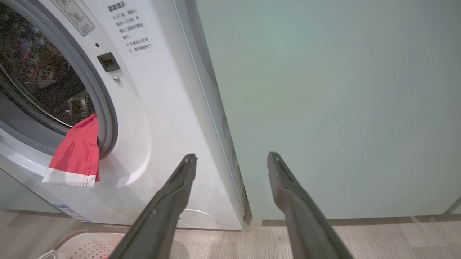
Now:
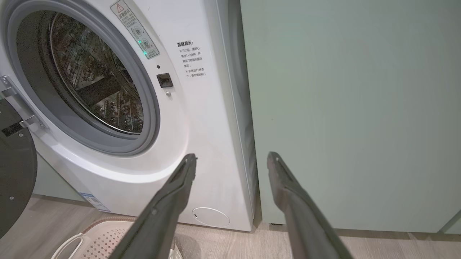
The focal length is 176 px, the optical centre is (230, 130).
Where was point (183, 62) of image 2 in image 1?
[121, 33]
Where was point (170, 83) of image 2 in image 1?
[115, 65]
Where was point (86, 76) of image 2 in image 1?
[45, 75]
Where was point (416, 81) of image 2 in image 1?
[419, 32]
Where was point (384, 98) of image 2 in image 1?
[381, 58]
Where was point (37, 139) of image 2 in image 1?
out of view
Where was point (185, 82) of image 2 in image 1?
[129, 60]
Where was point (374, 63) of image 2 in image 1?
[365, 10]
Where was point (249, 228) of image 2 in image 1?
[240, 227]
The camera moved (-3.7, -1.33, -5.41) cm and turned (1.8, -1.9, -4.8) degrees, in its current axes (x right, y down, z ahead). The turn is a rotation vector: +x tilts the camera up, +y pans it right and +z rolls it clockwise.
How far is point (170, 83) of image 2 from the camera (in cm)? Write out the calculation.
In image 1: (115, 65)
Lens distortion: small
Corrected for the turn = (115, 65) rotated by (-1.8, 1.9, 4.8) degrees = (130, 64)
Parallax in x = 130 - 170 = -40 px
Pixels from centre = 130 - 230 = -100 px
Depth = (focal length * move right - pixels from centre * move ahead) / parallax = (176 * (-3.7) - (-100) * (-5.41)) / (-40) = (-651.2 - 541) / (-40) = -1192.2 / (-40) = 29.8 cm
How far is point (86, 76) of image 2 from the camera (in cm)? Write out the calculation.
In image 1: (45, 75)
Lens distortion: too large to triangulate
Depth by eye ~ 57.0 cm
